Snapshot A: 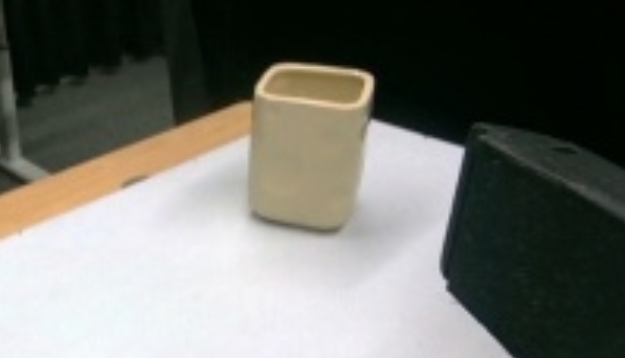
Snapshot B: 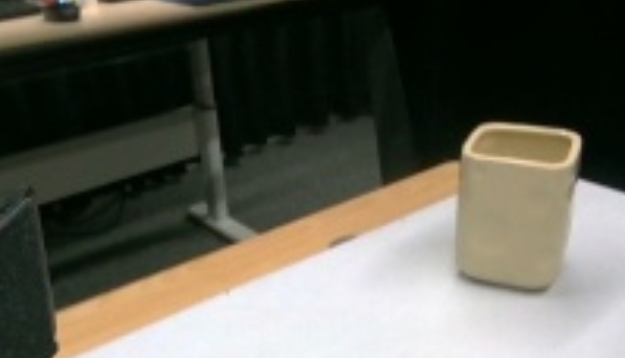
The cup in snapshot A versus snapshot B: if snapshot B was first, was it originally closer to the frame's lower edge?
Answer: Yes
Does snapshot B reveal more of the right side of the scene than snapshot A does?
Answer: No
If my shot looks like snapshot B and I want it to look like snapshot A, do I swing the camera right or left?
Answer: Right
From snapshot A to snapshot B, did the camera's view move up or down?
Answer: Up
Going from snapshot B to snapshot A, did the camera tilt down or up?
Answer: Down
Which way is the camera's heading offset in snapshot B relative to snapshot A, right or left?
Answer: Left
